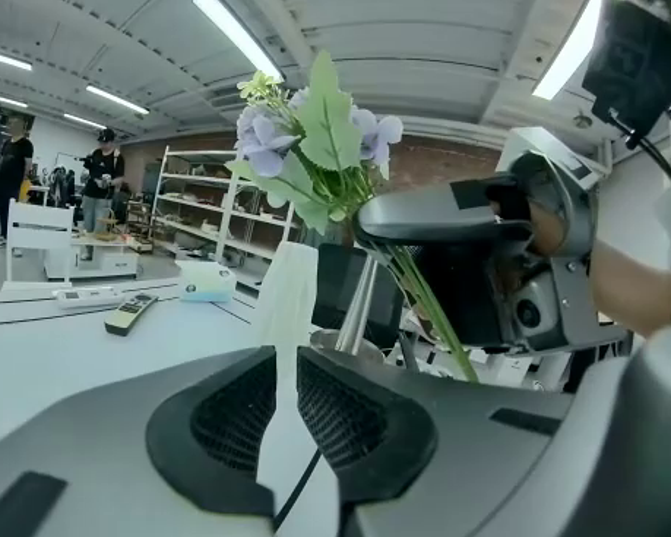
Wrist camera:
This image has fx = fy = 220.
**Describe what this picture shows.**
A wide-angle view from a gripper in a large workshop-like room shows a second gripper holding purple flowers with green leaves above a white table, with shelves and people in the background.

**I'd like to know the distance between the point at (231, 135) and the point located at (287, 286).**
Approximately 414 centimetres.

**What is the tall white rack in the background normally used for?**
storing things on shelves

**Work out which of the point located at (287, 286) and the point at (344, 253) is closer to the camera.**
The point located at (287, 286) is nearer.

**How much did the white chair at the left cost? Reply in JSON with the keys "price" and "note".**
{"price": null, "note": "The photo doesn't show what the chair cost, so I can't tell."}

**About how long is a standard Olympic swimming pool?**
50 metres

